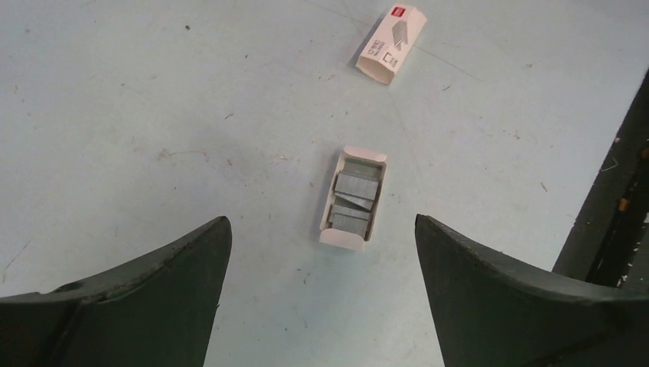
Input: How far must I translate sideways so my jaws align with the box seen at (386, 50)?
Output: Right 4.4 cm.
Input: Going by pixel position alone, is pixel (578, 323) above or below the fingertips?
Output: Below.
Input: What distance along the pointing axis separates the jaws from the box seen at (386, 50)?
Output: 13.7 cm.
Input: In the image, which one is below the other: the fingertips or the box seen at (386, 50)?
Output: The fingertips.
